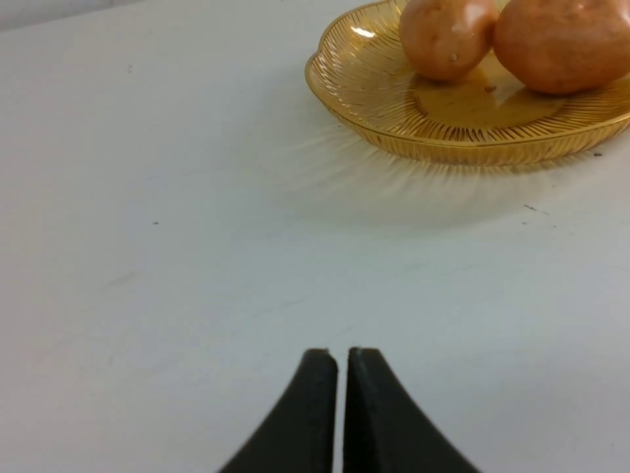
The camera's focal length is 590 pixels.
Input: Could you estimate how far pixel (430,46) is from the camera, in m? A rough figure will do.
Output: 0.40 m
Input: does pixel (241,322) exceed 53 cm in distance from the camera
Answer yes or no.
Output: no
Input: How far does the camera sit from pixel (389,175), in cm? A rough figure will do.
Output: 38 cm
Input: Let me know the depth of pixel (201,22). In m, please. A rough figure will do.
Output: 0.63 m
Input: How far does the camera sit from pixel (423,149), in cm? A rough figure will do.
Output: 34 cm
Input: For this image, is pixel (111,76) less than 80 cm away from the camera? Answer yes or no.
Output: yes
